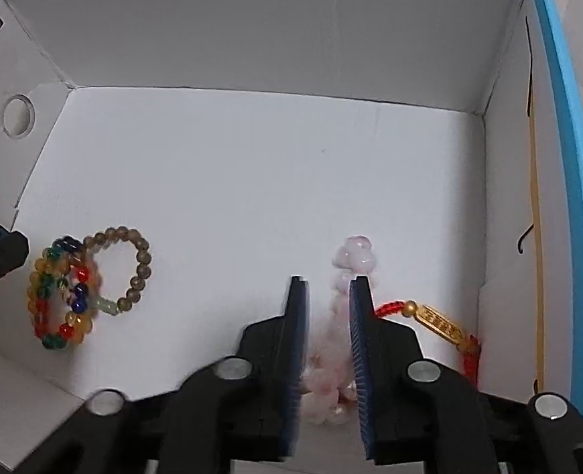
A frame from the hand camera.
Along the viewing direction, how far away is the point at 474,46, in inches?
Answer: 7.4in.
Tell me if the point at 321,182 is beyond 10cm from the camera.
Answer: Yes.
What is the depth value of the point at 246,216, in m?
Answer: 0.240m.
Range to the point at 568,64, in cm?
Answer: 11.0cm.
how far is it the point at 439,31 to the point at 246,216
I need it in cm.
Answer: 14.9cm.
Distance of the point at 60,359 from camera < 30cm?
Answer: Yes.
